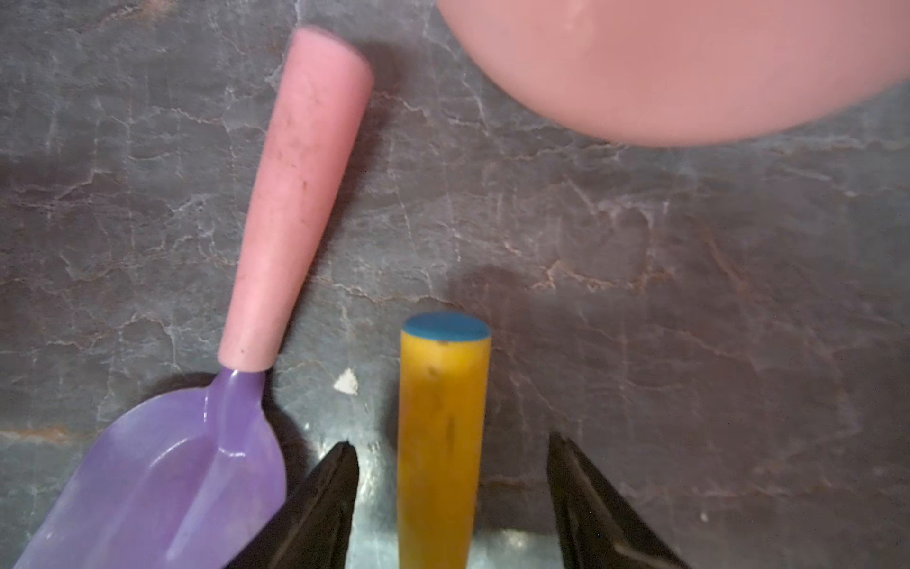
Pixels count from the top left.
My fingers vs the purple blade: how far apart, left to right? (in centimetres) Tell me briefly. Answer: Something like 9.7 cm left.
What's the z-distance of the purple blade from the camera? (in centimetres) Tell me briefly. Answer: It's roughly 11.1 cm from the lens.
